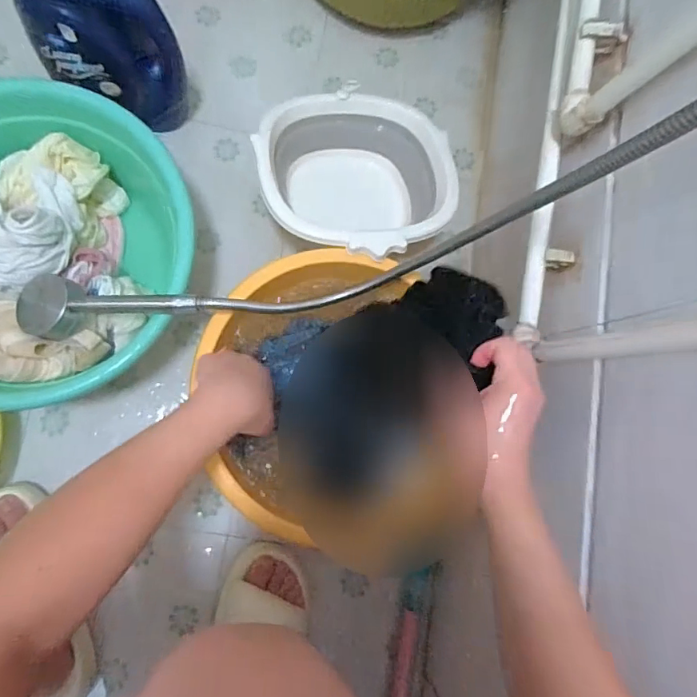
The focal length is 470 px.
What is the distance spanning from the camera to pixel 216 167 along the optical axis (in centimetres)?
71.2

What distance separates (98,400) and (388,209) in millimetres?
507

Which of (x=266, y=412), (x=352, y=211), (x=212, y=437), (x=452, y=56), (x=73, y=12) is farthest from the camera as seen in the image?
(x=452, y=56)

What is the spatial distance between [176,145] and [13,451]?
504 mm

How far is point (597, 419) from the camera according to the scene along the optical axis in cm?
45.7

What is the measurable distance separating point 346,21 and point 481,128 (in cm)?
28.6

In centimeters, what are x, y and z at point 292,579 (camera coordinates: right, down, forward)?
(-7.8, 30.3, 62.4)

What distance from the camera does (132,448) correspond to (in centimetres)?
32.6

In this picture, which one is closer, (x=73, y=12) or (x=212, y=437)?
(x=212, y=437)

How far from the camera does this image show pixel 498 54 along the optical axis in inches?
32.53

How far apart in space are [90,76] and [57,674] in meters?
0.752

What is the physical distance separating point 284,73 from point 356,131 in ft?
0.590

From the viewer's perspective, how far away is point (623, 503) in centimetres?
40.4

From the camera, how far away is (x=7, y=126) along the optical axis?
54.6 cm

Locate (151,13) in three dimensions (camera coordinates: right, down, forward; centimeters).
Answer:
(-24.1, -40.5, 53.6)

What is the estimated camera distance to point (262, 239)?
28.52 inches

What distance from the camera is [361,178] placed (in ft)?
2.364

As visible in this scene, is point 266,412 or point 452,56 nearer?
point 266,412

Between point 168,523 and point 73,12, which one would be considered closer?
point 73,12

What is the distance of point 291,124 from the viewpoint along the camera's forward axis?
0.666m

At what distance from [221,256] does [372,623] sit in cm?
56.8

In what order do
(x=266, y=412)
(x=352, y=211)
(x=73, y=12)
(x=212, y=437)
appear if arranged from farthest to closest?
(x=352, y=211) > (x=73, y=12) > (x=266, y=412) > (x=212, y=437)

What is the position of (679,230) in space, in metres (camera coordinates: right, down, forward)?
(0.257, -0.094, 0.408)
